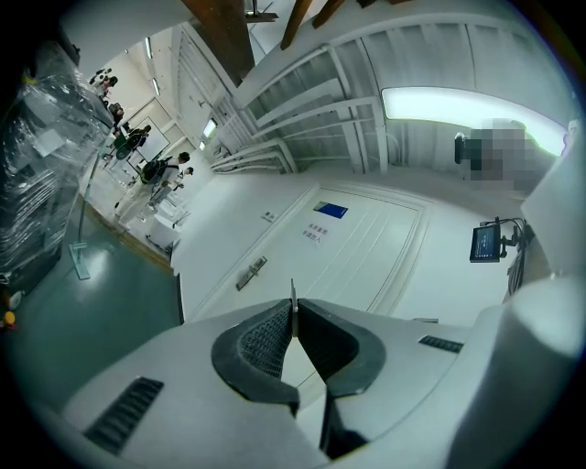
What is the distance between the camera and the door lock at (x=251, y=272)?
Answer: 1.07m
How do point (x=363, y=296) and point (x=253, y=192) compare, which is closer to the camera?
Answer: point (x=363, y=296)
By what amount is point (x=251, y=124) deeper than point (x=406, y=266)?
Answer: 1.08m
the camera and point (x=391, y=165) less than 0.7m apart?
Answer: no
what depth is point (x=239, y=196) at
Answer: 2.27m
